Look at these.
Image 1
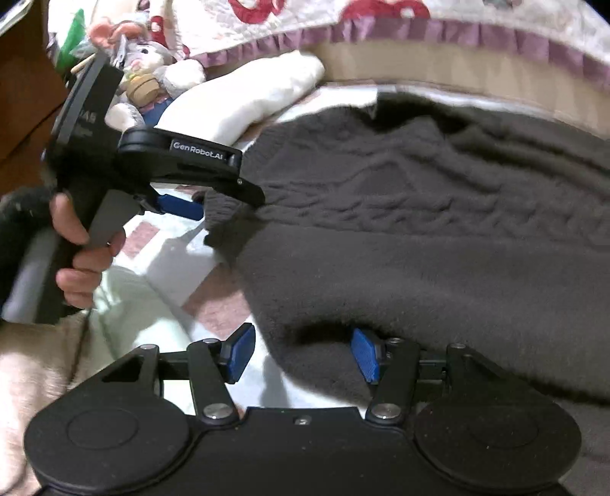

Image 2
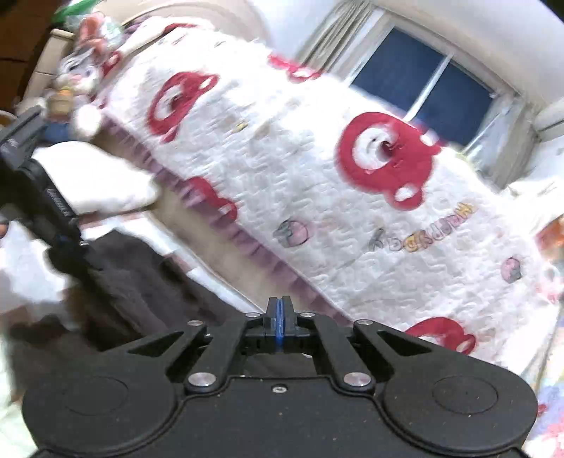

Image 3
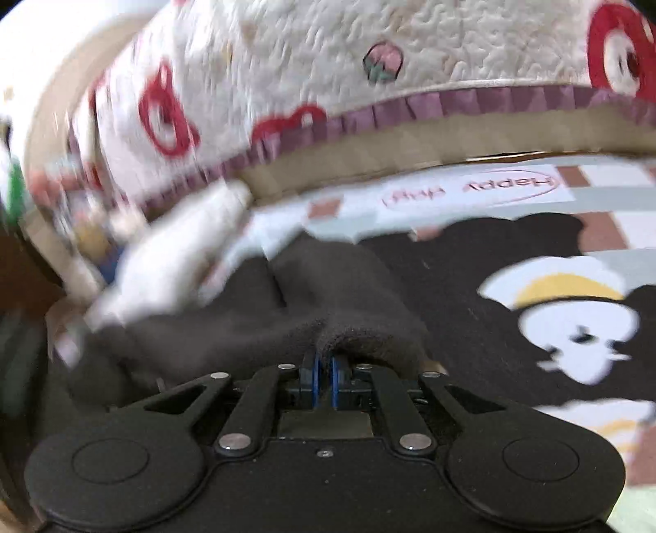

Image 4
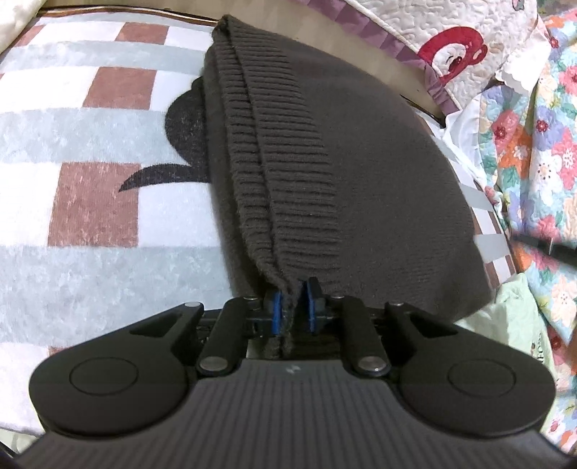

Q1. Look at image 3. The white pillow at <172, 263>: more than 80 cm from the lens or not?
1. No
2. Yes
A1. 1

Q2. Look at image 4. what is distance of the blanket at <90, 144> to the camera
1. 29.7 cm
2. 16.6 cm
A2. 2

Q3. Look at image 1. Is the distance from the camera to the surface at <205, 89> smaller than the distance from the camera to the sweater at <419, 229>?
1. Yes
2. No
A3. 2

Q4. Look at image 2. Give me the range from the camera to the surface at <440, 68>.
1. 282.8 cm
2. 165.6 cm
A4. 2

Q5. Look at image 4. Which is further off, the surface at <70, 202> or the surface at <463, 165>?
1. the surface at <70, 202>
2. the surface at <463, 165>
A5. 2

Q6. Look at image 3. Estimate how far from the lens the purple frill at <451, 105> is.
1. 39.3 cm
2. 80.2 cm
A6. 1

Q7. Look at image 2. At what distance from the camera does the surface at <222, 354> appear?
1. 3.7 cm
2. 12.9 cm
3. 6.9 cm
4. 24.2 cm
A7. 3

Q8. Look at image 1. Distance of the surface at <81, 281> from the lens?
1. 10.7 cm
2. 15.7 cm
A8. 2

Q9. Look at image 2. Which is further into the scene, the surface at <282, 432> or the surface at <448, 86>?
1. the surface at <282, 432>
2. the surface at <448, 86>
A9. 2

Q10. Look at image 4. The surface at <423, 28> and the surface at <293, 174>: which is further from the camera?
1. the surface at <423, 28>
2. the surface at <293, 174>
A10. 1

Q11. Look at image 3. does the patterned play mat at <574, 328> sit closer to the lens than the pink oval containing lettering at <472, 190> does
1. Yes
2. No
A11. 1

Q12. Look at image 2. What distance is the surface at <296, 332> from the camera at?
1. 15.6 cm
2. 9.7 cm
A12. 2

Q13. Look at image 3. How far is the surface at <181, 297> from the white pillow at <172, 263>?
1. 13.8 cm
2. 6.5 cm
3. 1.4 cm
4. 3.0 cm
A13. 2

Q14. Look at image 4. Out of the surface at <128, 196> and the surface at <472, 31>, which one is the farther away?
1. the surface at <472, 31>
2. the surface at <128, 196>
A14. 1

